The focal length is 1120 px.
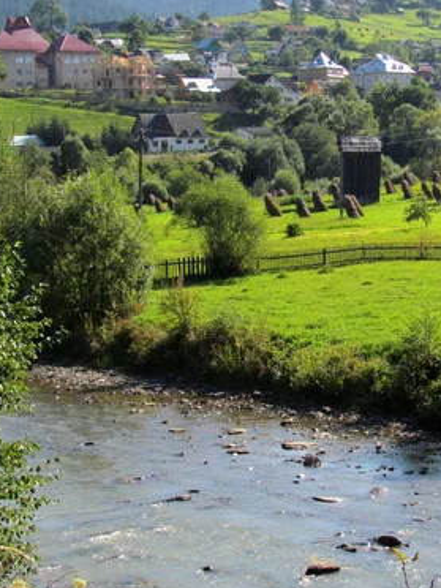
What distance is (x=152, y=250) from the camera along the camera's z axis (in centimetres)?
4881

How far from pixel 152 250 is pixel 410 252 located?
567 inches

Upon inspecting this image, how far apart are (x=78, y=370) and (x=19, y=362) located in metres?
26.4

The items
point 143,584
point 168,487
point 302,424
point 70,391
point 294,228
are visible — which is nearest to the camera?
point 143,584

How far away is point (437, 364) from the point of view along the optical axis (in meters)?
33.5

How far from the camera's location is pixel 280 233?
69.4 m

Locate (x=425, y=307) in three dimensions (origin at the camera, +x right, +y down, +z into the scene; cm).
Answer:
(726, 47, 3933)

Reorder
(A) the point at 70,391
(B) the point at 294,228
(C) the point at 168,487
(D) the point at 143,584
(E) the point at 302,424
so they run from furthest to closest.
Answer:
(B) the point at 294,228 > (A) the point at 70,391 > (E) the point at 302,424 > (C) the point at 168,487 > (D) the point at 143,584

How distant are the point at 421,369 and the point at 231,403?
21.6 ft

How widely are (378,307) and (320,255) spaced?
47.7ft

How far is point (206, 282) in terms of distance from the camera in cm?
5471

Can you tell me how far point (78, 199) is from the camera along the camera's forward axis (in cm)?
4760

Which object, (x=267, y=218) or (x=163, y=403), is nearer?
(x=163, y=403)

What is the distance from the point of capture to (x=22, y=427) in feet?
110

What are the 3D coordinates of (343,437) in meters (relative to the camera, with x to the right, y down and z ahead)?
(3.49, 4.05, 31.63)

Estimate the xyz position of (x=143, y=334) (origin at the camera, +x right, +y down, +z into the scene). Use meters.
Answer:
(-3.03, 1.58, 43.84)

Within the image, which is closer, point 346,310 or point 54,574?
point 54,574

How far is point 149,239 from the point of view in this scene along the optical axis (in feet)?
159

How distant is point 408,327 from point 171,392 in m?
8.47

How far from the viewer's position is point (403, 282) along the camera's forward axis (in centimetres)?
4828

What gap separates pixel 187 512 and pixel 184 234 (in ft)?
159

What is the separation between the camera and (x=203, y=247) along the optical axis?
56.7 meters

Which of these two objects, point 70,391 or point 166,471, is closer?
point 166,471
